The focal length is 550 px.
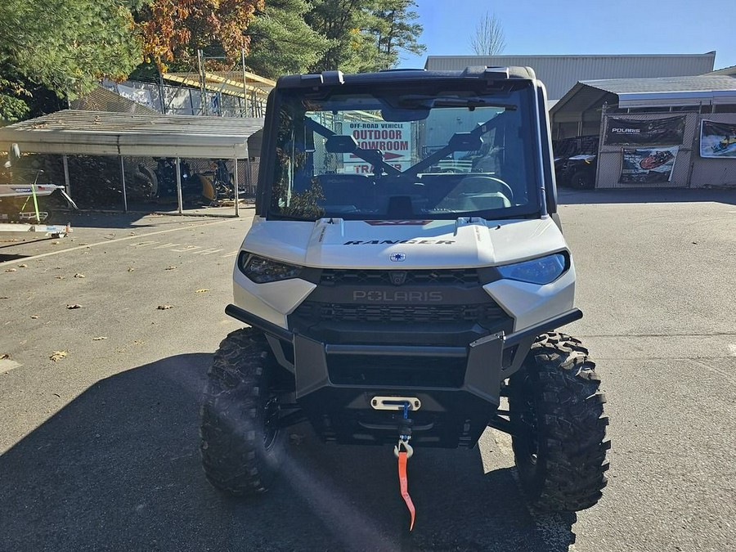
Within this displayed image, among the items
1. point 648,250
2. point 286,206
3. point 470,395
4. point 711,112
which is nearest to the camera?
point 470,395

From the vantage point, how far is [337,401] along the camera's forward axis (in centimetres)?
259

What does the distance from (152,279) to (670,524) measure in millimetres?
7508

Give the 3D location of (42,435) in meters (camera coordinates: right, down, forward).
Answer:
(-2.30, 1.12, 3.86)

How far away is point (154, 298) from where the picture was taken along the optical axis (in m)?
7.30

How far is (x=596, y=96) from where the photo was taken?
2822cm

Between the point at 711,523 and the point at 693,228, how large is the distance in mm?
11210

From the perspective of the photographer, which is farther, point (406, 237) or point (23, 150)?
point (23, 150)

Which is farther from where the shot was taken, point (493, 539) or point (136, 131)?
point (136, 131)

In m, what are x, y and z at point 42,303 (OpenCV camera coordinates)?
(-4.21, 0.36, 7.07)

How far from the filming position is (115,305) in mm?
6988

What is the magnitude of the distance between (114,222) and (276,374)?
13394 millimetres

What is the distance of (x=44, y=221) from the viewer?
14.5 meters

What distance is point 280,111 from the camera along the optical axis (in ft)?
10.7

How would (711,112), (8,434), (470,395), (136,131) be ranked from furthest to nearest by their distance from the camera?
(711,112)
(136,131)
(8,434)
(470,395)

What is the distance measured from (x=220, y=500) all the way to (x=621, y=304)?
559cm

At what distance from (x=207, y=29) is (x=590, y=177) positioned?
17280 mm

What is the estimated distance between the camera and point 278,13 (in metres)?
28.5

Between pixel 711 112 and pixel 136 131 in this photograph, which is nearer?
pixel 136 131

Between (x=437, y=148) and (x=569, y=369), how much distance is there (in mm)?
1436

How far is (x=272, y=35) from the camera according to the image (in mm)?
27984

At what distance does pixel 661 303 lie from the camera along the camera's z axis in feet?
22.6

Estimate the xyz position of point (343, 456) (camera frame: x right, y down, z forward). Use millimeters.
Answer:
(-158, 1185, 3592)
